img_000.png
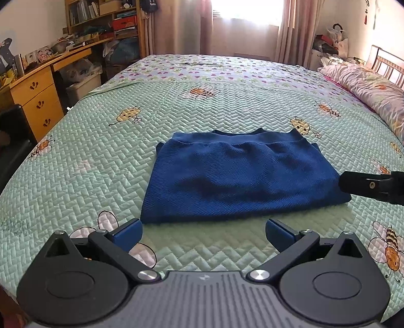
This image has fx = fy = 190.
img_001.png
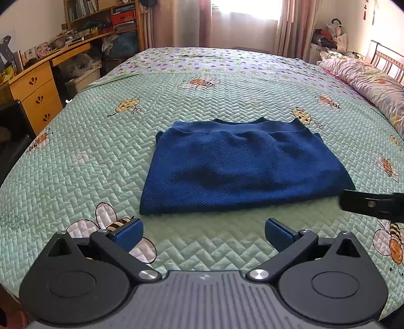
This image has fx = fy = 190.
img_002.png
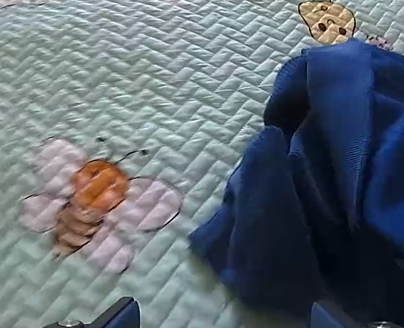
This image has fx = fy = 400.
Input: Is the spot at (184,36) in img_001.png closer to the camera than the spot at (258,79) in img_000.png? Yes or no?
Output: No
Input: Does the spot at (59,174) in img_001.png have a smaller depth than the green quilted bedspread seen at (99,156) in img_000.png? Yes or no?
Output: Yes
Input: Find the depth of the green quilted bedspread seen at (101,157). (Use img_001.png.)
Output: 0.398 meters
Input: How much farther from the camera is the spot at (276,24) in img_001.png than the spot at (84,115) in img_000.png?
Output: 1.062 meters
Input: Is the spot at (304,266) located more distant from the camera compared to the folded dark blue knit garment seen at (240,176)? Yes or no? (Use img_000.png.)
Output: No
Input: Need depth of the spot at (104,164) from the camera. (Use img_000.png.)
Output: 0.431 meters
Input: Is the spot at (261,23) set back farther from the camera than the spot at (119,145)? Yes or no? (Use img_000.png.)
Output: Yes
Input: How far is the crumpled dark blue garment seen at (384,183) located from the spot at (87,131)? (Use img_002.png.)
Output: 0.266 meters
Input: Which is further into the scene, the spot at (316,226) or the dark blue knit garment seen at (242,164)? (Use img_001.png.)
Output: The dark blue knit garment seen at (242,164)
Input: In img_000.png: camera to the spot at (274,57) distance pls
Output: 2.105 meters
